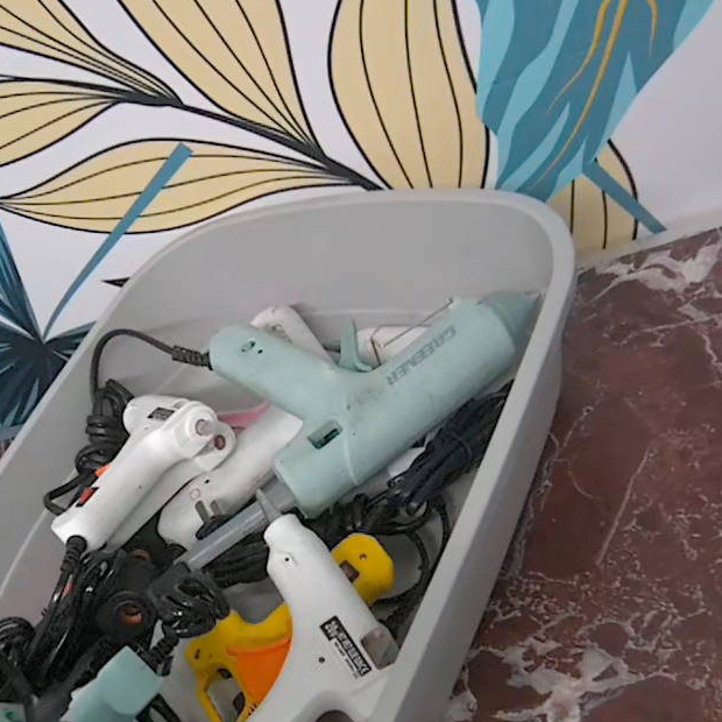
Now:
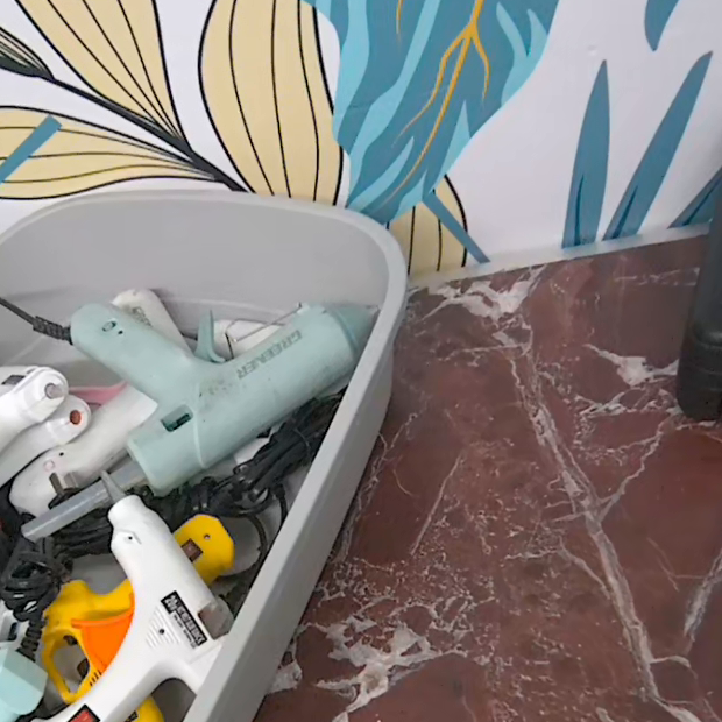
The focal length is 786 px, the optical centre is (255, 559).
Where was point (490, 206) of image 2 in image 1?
[664, 167]
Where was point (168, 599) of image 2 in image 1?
[328, 624]
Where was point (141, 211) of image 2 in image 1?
[277, 226]
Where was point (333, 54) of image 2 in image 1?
[474, 26]
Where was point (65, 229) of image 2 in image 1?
[201, 256]
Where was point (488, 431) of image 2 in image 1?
[681, 418]
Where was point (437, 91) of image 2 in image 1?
[595, 47]
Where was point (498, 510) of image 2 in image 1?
[703, 508]
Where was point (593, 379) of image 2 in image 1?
out of view
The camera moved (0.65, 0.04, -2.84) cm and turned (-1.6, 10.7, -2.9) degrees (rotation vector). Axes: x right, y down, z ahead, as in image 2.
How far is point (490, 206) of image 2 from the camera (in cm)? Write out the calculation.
Match in image 1: (664, 167)
Lens distortion: small, but non-square pixels can throw off triangulation
Depth ≈ 52.8 cm
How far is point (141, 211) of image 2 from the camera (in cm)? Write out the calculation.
Match in image 1: (277, 226)
Lens distortion: small, but non-square pixels can throw off triangulation
Depth ≈ 53.9 cm
